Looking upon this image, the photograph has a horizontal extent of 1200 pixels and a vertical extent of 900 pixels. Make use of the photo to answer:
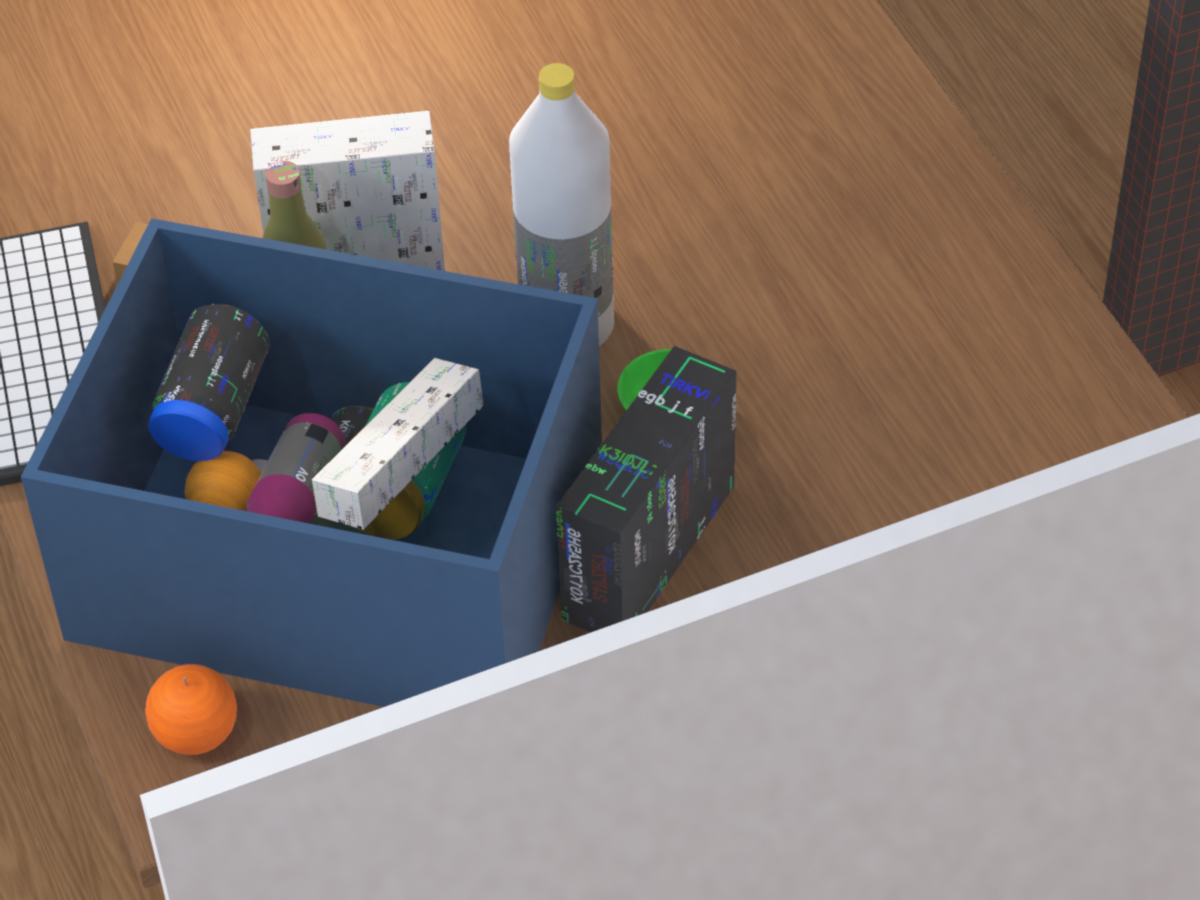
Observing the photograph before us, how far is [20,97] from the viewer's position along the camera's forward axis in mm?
3029

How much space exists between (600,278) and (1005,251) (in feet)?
1.341

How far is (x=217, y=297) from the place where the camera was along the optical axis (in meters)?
2.647

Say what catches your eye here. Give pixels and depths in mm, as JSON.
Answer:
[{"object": "keyboard", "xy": [41, 331], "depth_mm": 2798}]

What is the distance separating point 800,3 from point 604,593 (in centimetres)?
83.8

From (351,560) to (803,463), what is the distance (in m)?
0.496

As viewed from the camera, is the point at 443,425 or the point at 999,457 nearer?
the point at 443,425

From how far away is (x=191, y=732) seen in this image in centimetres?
246.1

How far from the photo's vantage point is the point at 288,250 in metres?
2.577

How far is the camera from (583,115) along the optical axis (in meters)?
2.604

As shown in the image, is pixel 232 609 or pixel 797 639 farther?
pixel 232 609

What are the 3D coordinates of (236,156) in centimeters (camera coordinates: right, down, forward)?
(-35.8, -28.9, 296.8)

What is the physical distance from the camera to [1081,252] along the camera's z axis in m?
4.138

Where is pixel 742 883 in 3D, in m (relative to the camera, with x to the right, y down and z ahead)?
(0.111, 0.339, 2.352)

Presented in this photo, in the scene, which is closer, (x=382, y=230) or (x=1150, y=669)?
(x=1150, y=669)

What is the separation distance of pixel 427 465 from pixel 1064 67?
2083 mm

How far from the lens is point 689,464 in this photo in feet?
8.346

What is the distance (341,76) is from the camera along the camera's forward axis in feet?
9.972
